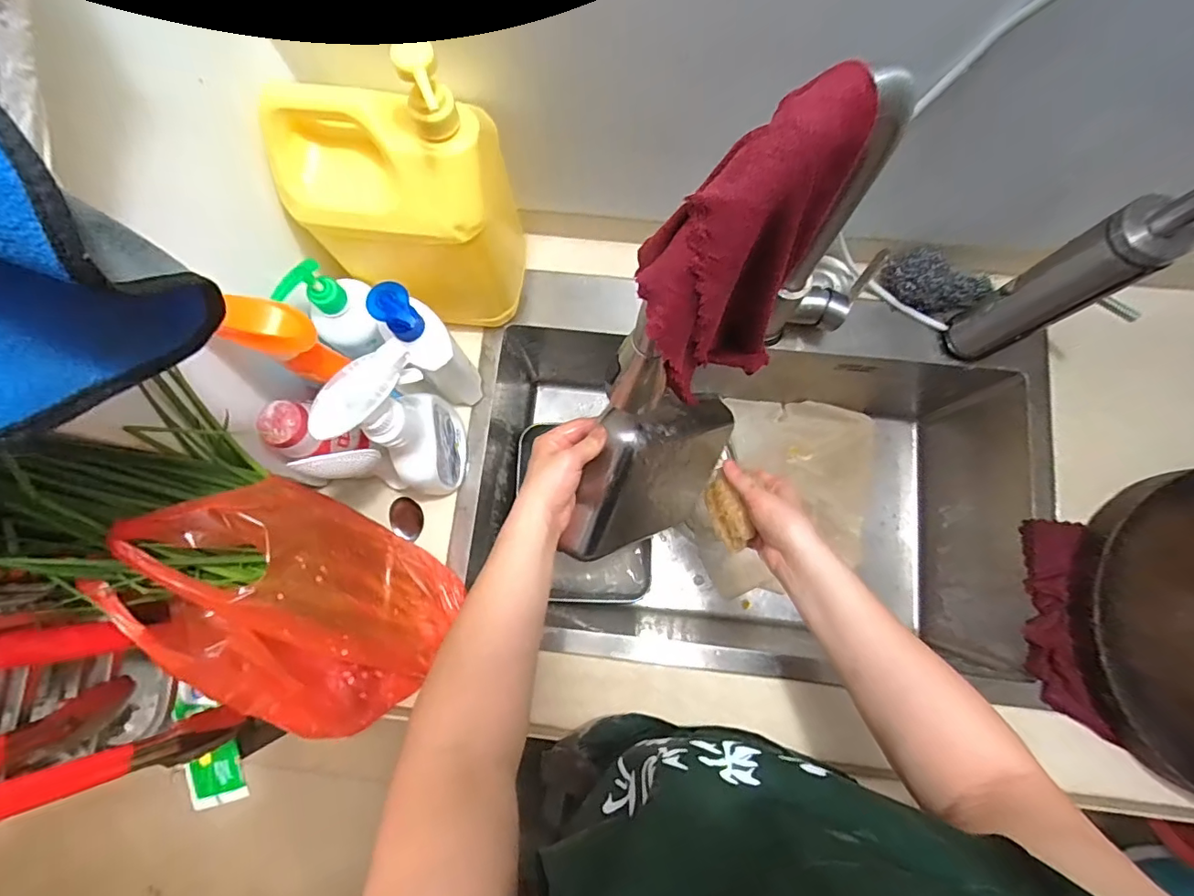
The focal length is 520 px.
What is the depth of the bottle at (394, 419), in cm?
49.3
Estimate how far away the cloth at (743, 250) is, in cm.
33.4
